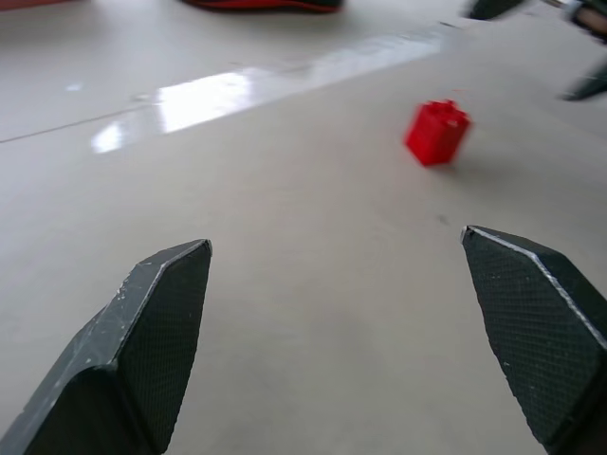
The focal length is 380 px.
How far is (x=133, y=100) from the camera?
0.302m

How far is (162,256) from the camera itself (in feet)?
0.267

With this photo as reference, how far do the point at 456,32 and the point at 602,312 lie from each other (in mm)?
537

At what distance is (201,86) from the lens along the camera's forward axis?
32.7cm

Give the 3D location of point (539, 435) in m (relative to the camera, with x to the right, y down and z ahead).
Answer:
(0.043, 0.038, 0.068)

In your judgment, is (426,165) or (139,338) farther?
(426,165)

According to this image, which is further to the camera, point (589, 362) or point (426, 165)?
point (426, 165)

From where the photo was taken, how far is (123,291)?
6.8 centimetres

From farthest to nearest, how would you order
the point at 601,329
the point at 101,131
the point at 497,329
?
the point at 101,131, the point at 497,329, the point at 601,329

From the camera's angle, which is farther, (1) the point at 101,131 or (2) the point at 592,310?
(1) the point at 101,131

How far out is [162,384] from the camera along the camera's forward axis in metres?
0.068

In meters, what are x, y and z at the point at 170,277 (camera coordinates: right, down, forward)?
(-0.026, 0.010, 0.074)

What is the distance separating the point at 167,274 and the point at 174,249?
0.017m

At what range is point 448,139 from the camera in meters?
0.276

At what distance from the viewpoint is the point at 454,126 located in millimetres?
268

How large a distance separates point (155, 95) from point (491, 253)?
30.4cm

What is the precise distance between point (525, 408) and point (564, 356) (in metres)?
0.016

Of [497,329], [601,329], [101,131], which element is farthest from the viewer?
[101,131]

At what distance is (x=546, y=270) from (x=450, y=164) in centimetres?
24.3

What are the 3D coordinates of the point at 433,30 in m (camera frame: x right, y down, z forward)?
(0.172, -0.263, 0.489)

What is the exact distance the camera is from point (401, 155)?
29.3cm

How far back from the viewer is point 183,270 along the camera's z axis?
0.081 metres

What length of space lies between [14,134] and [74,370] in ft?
0.912
